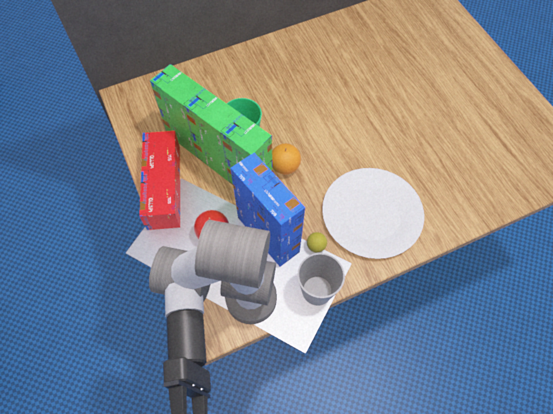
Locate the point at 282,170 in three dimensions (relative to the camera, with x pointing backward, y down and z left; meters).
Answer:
(-1.107, -0.080, -0.013)

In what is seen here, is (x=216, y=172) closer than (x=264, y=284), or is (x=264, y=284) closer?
(x=264, y=284)

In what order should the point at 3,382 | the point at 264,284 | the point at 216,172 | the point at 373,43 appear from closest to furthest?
the point at 264,284, the point at 216,172, the point at 373,43, the point at 3,382

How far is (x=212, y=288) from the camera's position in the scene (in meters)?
1.022

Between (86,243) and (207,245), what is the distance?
1.295 metres

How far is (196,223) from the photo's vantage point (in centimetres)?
102.5

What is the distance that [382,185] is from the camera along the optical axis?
1.124m

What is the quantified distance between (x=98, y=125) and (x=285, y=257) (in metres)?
1.324

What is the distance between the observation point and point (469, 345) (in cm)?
163.5

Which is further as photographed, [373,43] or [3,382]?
[3,382]

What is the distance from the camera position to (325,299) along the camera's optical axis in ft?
3.057

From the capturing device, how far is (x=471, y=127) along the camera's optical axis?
1207 millimetres

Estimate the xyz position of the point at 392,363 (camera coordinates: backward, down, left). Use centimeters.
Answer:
(-160.9, 49.9, -37.1)

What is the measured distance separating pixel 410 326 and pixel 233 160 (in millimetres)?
962

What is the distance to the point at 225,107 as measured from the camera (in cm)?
99.4

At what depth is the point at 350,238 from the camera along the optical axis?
1062mm

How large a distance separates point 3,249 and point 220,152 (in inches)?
45.50
